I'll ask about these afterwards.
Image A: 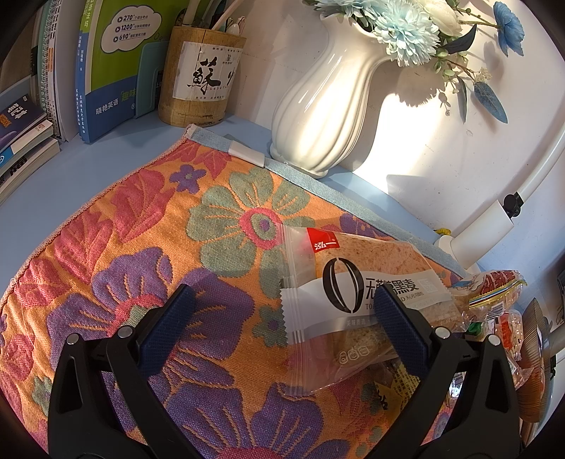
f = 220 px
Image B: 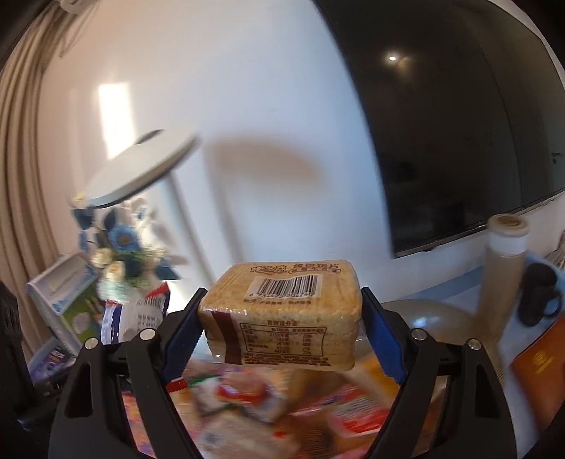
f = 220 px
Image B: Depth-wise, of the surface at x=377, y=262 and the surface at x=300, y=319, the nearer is the surface at x=300, y=319.
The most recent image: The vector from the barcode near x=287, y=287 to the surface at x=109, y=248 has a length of 47.7 cm.
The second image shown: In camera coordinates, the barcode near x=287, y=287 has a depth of 9.8 cm.
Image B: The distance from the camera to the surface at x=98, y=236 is 39.1 cm.
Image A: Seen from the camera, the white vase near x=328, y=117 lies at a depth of 17.0 cm.
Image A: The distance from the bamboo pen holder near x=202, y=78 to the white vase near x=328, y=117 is 14.1 cm.
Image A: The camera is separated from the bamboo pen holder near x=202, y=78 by 18.0 cm.
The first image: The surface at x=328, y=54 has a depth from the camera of 14.4 cm.
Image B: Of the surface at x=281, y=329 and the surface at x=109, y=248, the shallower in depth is the surface at x=281, y=329.
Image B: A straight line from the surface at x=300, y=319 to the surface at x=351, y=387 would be 20.5 cm long.
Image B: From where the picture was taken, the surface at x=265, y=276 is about 10.9 cm away.
